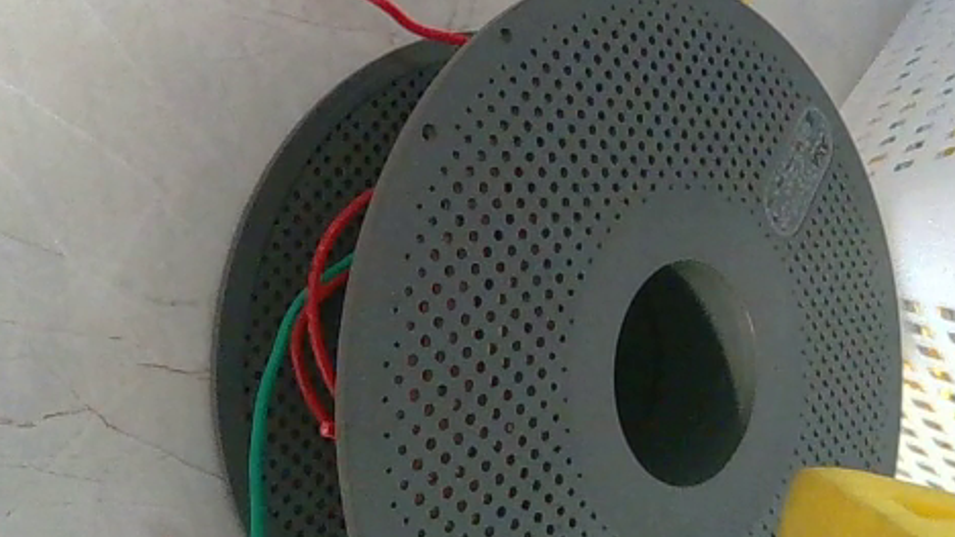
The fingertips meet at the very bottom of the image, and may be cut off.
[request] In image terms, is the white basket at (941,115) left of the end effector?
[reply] nope
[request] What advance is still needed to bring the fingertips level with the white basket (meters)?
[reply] 0.186 meters
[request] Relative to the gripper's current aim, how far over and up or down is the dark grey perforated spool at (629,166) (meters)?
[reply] right: 0.059 meters; up: 0.000 meters
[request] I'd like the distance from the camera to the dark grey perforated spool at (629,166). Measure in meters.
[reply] 0.185 meters
